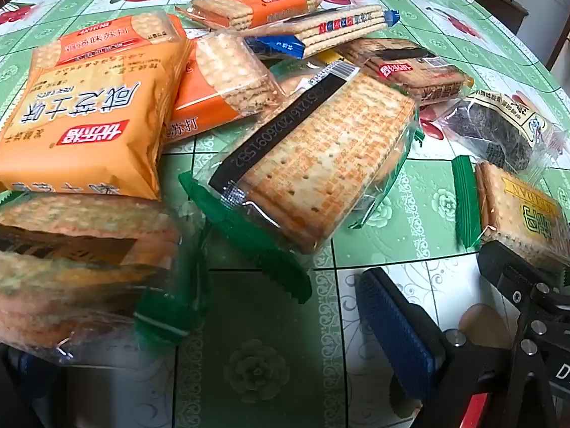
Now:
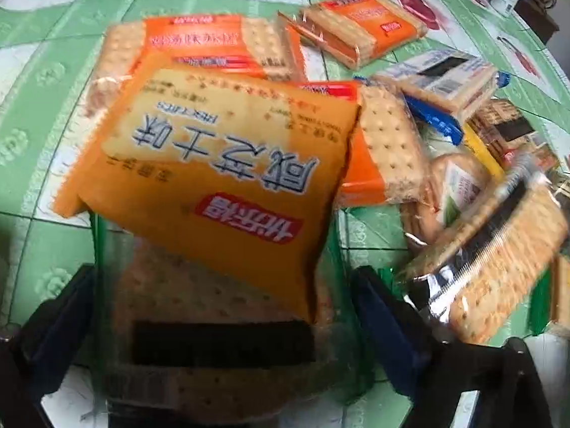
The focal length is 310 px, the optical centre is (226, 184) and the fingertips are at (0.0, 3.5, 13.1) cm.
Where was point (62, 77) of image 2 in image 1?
[15, 73]
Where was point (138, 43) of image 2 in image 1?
[56, 53]
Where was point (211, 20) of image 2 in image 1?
[108, 24]
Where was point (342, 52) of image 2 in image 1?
[220, 24]
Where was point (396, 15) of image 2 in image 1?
out of view
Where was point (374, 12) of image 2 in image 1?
out of view
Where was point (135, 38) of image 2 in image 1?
[53, 51]
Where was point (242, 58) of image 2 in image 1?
[134, 39]
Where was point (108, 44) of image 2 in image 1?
[35, 58]
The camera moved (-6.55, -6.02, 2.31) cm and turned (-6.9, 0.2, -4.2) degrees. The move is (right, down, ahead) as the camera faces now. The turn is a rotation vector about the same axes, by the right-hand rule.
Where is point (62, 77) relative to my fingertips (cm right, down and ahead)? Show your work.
In image 1: (15, 73)
Lens distortion: too large to triangulate
Estimated depth ≈ 16.2 cm
Right of the camera ≈ -10.1 cm
Down from the camera ≈ -6.5 cm
From the fingertips = (right, down, depth) − fingertips = (-10.1, -6.5, 16.2) − (0.0, 3.5, 13.1) = (-10.1, -10.0, 3.1) cm
If I closed now, would that point be between the fingertips? no
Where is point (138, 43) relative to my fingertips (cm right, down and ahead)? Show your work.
In image 1: (56, 53)
Lens distortion: too large to triangulate
Estimated depth ≈ 14.6 cm
Right of the camera ≈ -4.6 cm
Down from the camera ≈ -7.4 cm
From the fingertips = (right, down, depth) − fingertips = (-4.6, -7.4, 14.6) − (0.0, 3.5, 13.1) = (-4.6, -10.9, 1.5) cm
If I closed now, would that point be between the fingertips? no
